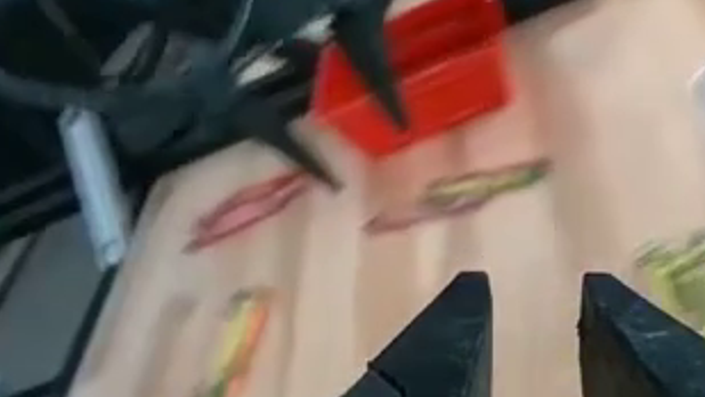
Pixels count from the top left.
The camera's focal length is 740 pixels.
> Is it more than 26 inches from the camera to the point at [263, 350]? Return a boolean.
false
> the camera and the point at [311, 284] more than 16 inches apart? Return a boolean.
true
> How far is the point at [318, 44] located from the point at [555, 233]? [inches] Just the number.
12.4
